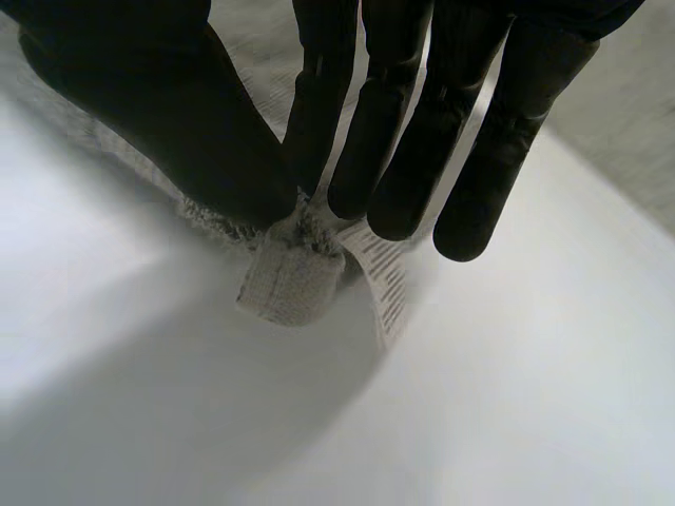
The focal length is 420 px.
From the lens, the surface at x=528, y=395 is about 26 cm away.
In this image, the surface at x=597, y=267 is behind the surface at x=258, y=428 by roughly 23 cm.
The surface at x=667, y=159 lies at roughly 51 cm from the camera.
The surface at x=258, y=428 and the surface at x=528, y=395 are 18 cm apart.
